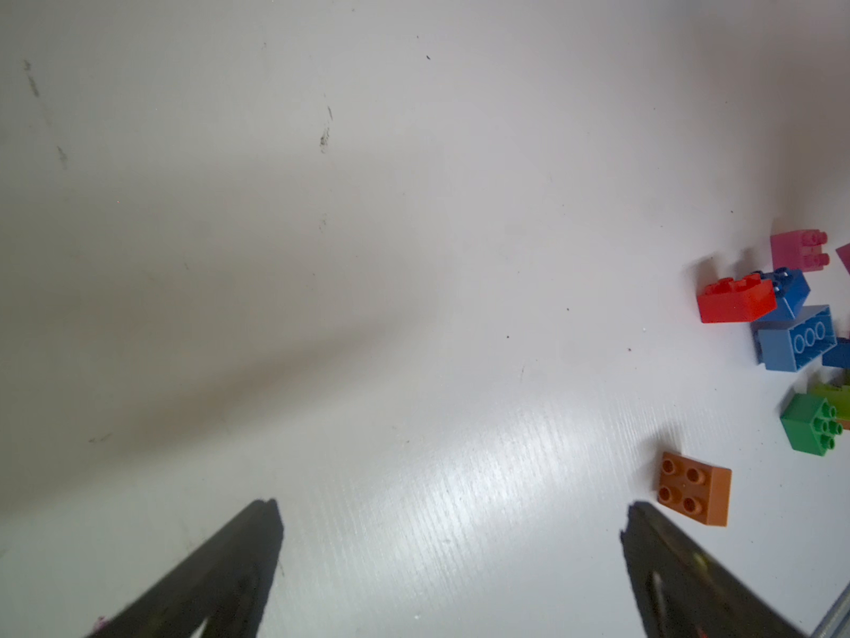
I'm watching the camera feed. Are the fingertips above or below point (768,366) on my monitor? below
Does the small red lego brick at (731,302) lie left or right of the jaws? right
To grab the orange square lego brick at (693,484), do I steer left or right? right
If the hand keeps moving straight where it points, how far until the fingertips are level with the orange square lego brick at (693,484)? approx. 0.092 m
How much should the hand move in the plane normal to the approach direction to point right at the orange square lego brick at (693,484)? 0.150 m to the right, 0.099 m down
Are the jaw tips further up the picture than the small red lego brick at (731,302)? no
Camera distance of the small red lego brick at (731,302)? approx. 0.238 m
